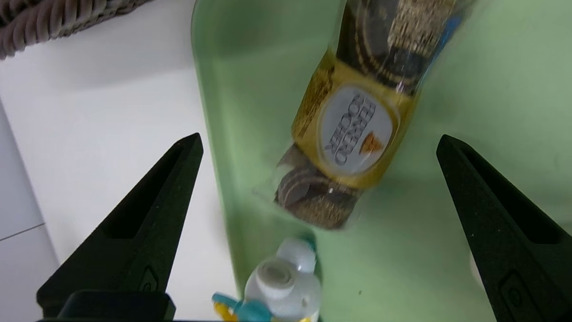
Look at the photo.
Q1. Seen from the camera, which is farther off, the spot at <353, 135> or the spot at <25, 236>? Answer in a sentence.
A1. In terms of distance to the camera, between the spot at <353, 135> and the spot at <25, 236> the larger belongs to the spot at <25, 236>.

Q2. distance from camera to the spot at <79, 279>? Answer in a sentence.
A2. The scene depth at the spot at <79, 279> is 6.7 cm.

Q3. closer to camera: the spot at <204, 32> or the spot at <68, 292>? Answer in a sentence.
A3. Comparing how far the spot at <204, 32> and the spot at <68, 292> are from the camera, the nearer is the spot at <68, 292>.

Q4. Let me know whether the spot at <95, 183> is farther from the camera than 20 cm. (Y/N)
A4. Y

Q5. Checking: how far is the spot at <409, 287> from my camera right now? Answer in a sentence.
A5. In this image, the depth of the spot at <409, 287> is roughly 15.9 cm.

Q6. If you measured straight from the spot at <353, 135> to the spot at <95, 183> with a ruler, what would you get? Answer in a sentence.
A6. The actual distance between the spot at <353, 135> and the spot at <95, 183> is close to 32.5 cm.

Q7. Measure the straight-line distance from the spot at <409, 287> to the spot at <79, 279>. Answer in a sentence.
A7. Between the spot at <409, 287> and the spot at <79, 279>, the distance is 14.8 cm.

